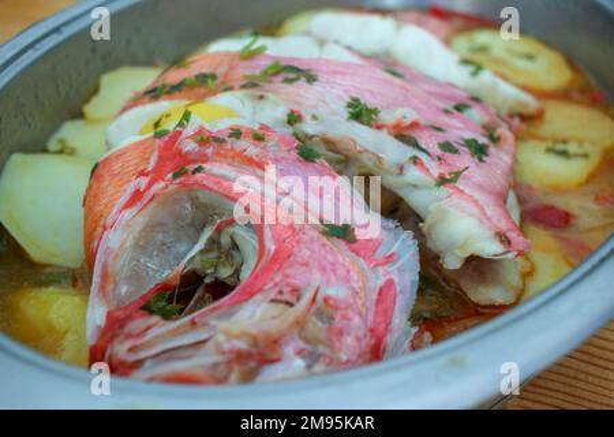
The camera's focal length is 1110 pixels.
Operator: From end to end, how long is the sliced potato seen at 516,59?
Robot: approx. 60 mm
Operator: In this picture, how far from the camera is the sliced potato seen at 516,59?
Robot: approx. 533 mm
